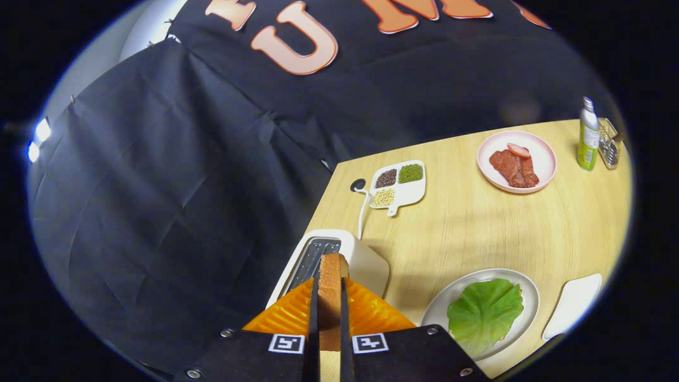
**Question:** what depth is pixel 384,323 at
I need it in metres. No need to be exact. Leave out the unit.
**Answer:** 0.08

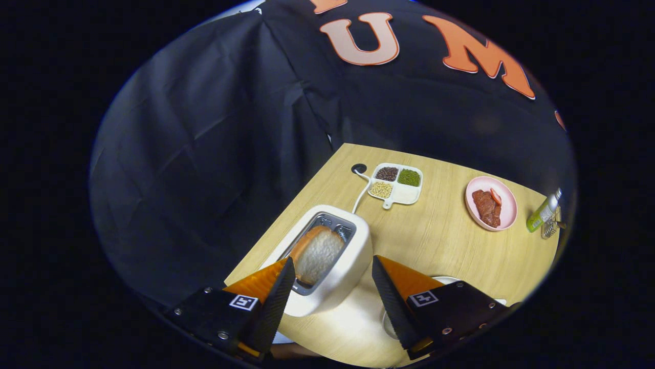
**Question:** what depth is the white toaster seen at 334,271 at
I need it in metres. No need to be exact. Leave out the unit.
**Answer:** 0.20

